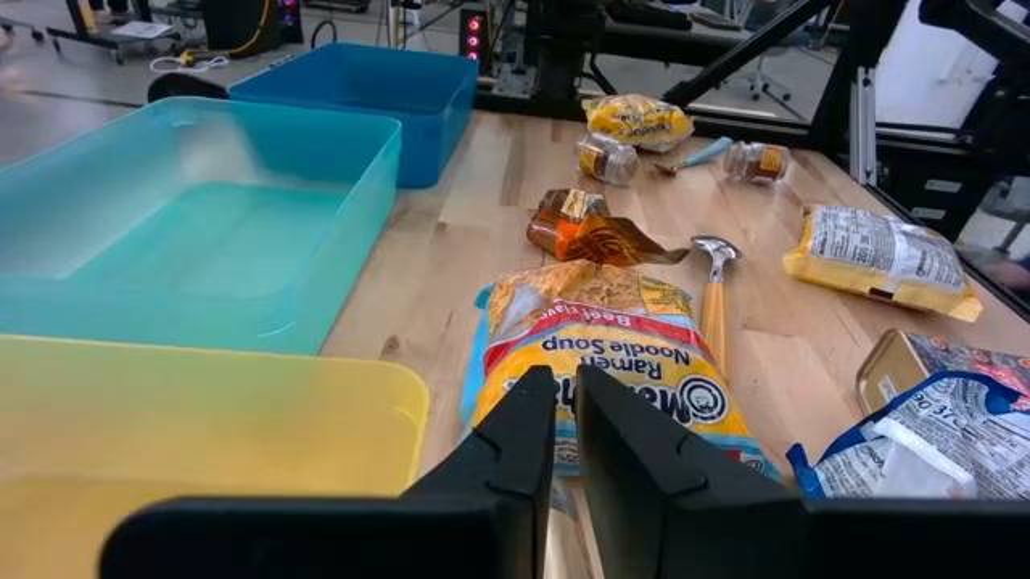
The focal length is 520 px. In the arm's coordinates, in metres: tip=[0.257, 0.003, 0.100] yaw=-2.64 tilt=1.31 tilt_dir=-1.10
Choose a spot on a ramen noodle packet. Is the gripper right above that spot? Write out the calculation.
Ramen noodle packet: pixel (866, 254)
Where the gripper would land: below the picture
Offset right in the picture ≈ 0.250 m
Offset up in the picture ≈ 0.243 m
Picture right, in the arm's axes = (cos(yaw), sin(yaw)) = (cos(-2.64), sin(-2.64)) = (-0.877, -0.481)
Picture up, in the arm's axes = (-sin(yaw), cos(yaw)) = (0.481, -0.877)
Move = offset right × picture right + offset up × picture up = 0.250 × (-0.877, -0.481) + 0.243 × (0.481, -0.877) = (-0.102, -0.333) m
Goal = tip + move = (0.257, 0.003) + (-0.102, -0.333) = (0.155, -0.330) m
Length of the move = √((-0.102)² + (-0.333)²) = 0.348 m
Lined up (within 0.02 m)? 0.348 ≥ 0.02, so no
